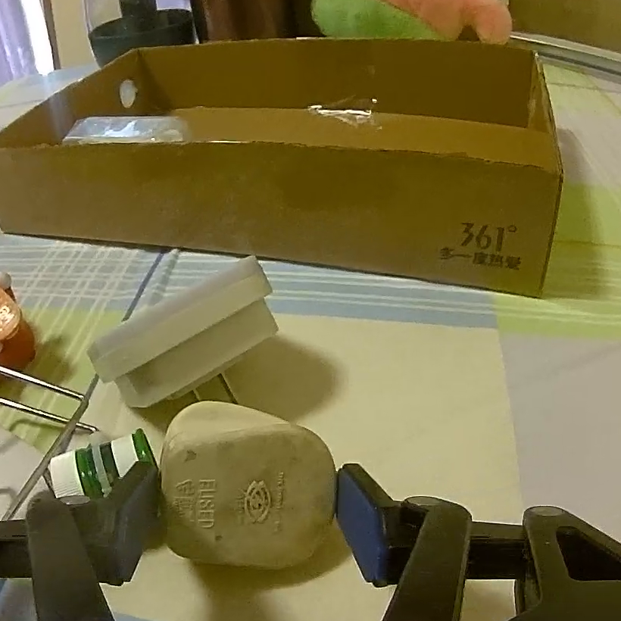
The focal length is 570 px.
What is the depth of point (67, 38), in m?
1.260
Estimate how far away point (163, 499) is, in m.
0.131
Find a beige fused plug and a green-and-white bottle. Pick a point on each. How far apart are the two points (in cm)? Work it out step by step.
Beige fused plug: at (249, 483), depth: about 13.3 cm
Green-and-white bottle: at (101, 460), depth: about 16.9 cm
Gap across the image: about 4.6 cm
Depth gap = 16.9 - 13.3 = 3.6 cm
Total distance = sqrt(gap across the image^2 + depth gap^2) = sqrt(4.6^2 + 3.6^2) = 5.8 cm
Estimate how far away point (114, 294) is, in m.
0.287
